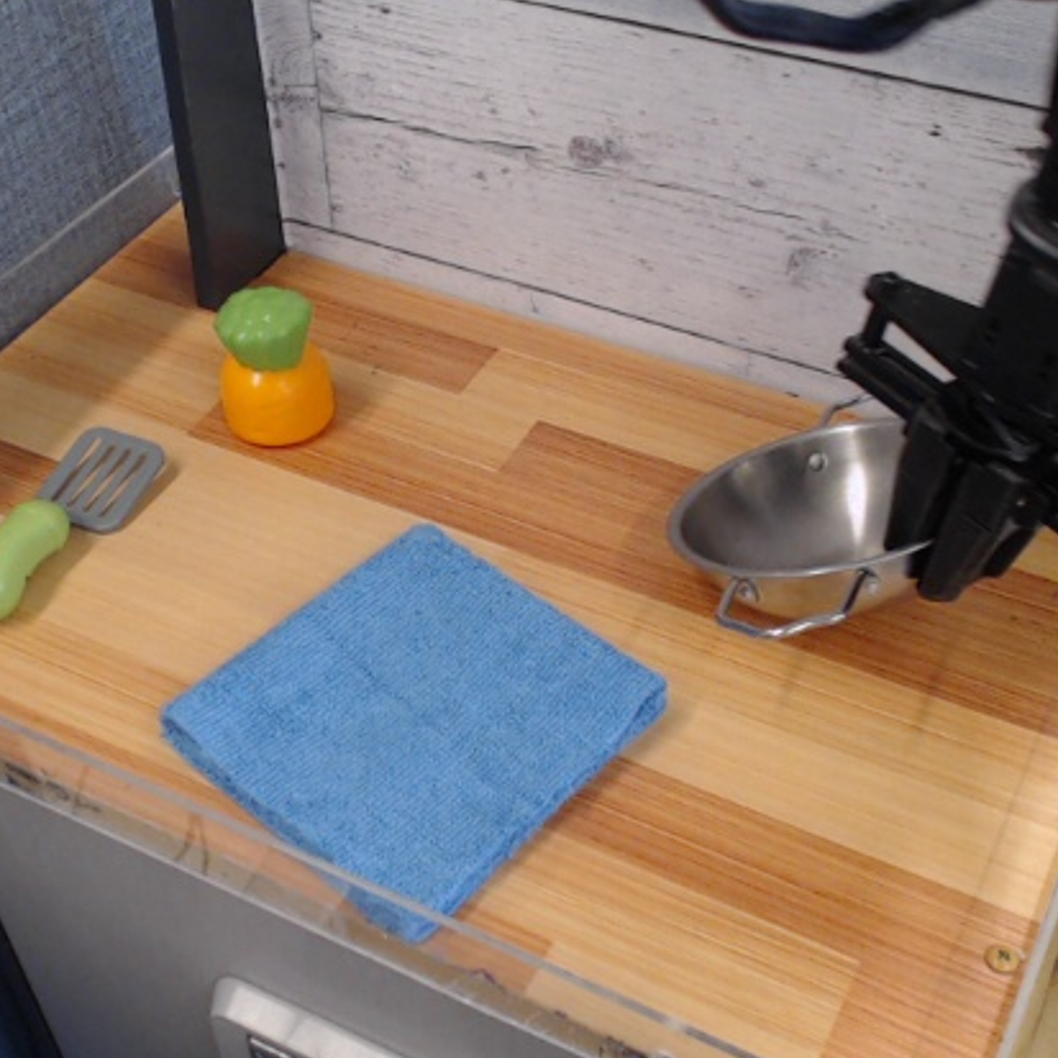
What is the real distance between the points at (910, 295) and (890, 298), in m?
0.006
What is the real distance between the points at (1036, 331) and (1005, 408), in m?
0.021
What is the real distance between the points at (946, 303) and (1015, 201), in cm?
5.1
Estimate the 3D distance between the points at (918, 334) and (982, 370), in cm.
2.2
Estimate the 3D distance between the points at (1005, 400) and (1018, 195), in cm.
4.9
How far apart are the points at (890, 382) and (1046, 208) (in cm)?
7.4
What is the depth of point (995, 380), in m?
0.377
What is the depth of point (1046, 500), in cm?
38.6
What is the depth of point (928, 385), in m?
0.408
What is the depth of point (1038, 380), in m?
0.367
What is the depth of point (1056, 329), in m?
0.358
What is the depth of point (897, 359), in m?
0.414
